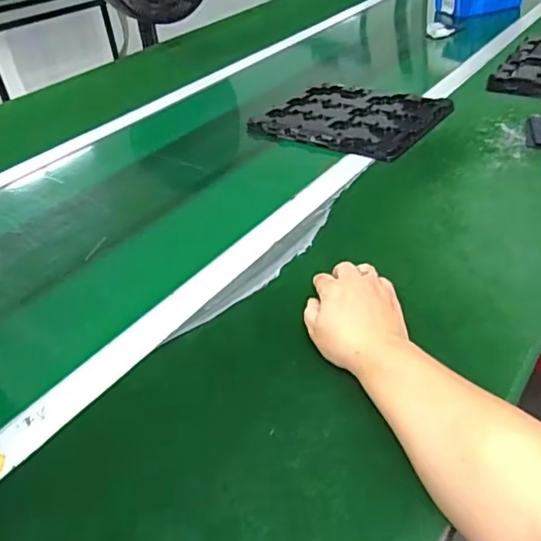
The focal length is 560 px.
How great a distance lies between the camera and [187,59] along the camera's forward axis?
129.2 cm

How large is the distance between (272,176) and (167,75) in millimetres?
577

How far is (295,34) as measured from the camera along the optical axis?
1353 mm

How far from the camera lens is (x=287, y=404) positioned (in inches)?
18.25

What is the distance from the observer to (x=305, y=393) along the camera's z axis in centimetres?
47.0

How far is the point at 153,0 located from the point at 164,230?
0.875 meters

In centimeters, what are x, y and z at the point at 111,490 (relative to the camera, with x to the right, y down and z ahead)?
(-11.6, 16.1, 42.0)

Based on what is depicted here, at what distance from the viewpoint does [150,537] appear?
39.1cm

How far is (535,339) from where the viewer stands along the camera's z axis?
488mm

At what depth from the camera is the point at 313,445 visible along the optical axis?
0.432 meters

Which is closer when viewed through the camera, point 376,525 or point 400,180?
point 376,525

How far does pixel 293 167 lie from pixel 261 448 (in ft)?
1.611

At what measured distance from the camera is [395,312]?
1.627ft

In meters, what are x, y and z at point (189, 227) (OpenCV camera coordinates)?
(-0.107, -0.057, 0.747)

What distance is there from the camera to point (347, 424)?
43.9 centimetres

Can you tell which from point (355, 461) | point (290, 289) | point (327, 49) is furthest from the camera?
point (327, 49)

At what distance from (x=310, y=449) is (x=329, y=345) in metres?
0.091

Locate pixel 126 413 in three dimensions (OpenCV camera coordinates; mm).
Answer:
(-120, 118, 474)

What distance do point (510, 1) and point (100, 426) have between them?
58.20 inches

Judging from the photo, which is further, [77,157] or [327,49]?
[327,49]

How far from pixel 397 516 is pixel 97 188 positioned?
2.038 ft

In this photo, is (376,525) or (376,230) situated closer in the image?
(376,525)

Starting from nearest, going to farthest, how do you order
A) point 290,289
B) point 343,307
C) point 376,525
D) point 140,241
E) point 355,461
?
point 376,525, point 355,461, point 343,307, point 290,289, point 140,241
